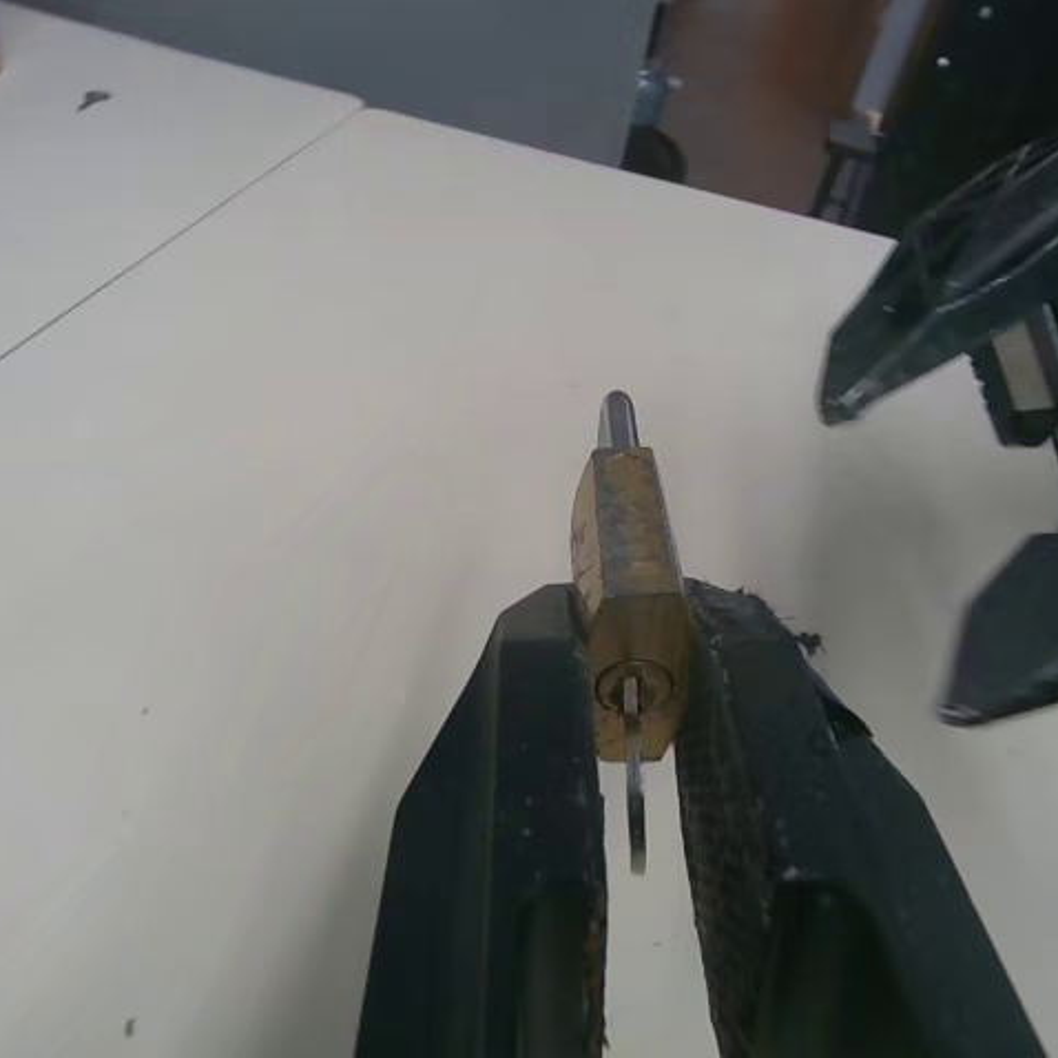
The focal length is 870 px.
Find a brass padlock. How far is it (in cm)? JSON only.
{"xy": [629, 576], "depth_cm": 8.6}
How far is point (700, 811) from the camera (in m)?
0.077
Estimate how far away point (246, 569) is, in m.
0.243
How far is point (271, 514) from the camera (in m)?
0.260
